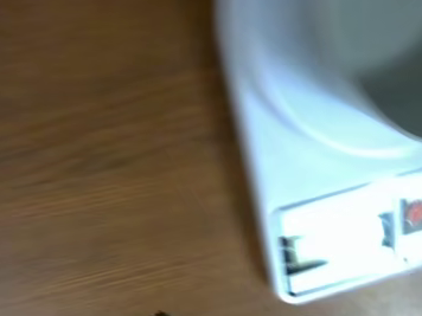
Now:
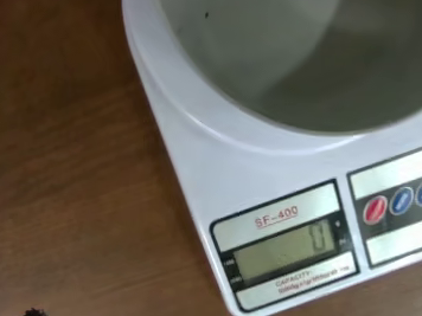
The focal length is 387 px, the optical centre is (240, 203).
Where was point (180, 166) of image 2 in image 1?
[258, 153]
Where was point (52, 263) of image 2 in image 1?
[107, 236]
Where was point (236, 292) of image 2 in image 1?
[288, 276]
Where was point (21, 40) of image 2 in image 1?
[105, 9]
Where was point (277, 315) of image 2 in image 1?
[313, 300]
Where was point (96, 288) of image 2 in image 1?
[147, 264]
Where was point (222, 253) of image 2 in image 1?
[283, 238]
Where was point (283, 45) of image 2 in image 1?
[374, 54]
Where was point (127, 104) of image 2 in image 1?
[202, 87]
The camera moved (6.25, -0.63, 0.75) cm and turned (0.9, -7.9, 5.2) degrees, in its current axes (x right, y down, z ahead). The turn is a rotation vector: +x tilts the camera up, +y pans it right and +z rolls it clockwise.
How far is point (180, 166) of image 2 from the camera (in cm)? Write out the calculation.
Match in image 1: (258, 153)
Lens distortion: small
Corrected for the turn = (258, 153) rotated by (-0.9, 7.9, -5.2) degrees = (308, 155)
Parallax in x = 308 - 180 = 128 px
Pixels from centre = 308 - 240 = 68 px
Depth = (focal length * move right - pixels from centre * move ahead) / parallax = (387 * 6.25 - 68 * 0.75) / 128 = (2418.75 - 51) / 128 = 2367.75 / 128 = 18.5 cm
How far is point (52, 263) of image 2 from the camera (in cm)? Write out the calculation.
Match in image 1: (107, 236)
Lens distortion: small
Corrected for the turn = (107, 236) rotated by (-0.9, 7.9, -5.2) degrees = (168, 250)
Parallax in x = 168 - 52 = 116 px
Pixels from centre = 168 - 240 = -72 px
Depth = (focal length * move right - pixels from centre * move ahead) / parallax = (387 * 6.25 - (-72) * 0.75) / 116 = (2418.75 - (-54)) / 116 = 2472.75 / 116 = 21.3 cm
